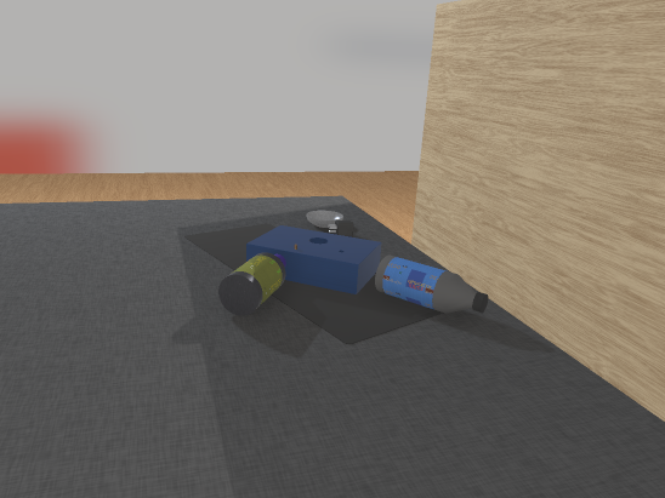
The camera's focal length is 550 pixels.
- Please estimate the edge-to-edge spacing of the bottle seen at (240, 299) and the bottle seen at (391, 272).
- 5.8 inches
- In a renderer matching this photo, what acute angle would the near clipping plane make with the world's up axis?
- 19 degrees
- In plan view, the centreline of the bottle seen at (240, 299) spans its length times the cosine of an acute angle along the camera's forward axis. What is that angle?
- 16 degrees
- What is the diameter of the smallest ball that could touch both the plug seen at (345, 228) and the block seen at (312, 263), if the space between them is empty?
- 5.6 inches
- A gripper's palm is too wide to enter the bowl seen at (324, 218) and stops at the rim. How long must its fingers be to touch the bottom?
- 0.9 inches
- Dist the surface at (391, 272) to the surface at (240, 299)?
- 9.8 inches
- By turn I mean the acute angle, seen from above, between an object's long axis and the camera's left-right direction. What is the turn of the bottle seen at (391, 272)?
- 36 degrees
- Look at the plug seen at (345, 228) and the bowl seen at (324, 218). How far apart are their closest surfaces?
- 1.0 inches
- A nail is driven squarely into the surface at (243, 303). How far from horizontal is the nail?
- 0 degrees
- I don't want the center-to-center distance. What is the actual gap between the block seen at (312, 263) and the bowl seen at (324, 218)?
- 7.0 inches
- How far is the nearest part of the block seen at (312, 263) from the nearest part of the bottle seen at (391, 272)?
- 1.1 inches
